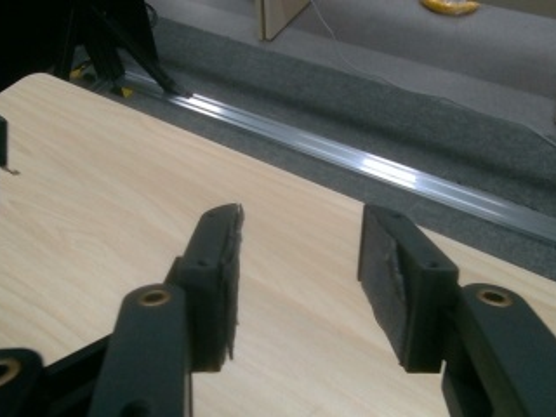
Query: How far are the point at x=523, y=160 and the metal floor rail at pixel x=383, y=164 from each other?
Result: roughly 45.6 cm
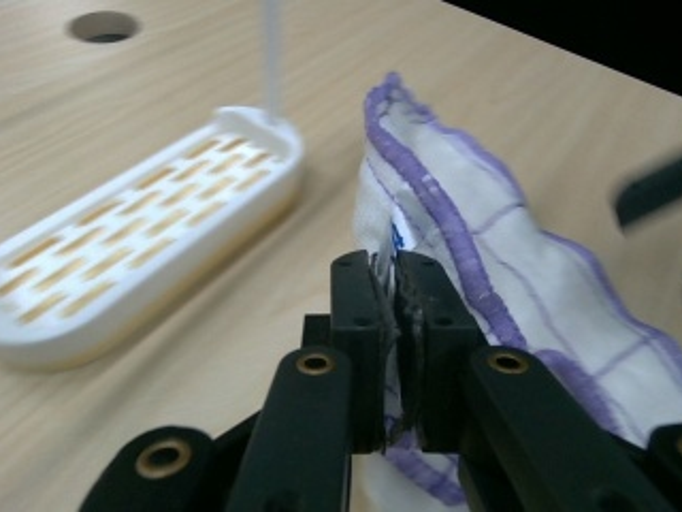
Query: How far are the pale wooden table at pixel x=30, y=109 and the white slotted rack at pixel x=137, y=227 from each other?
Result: roughly 13.0 cm
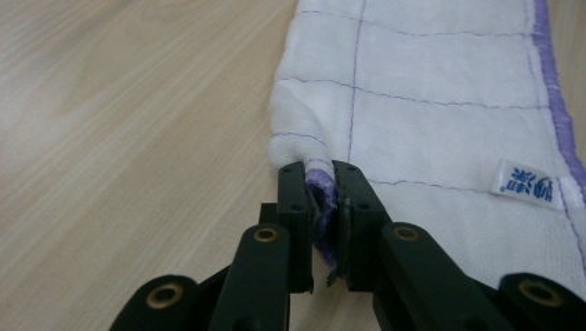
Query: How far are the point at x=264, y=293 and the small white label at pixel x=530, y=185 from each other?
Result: roughly 10.9 cm
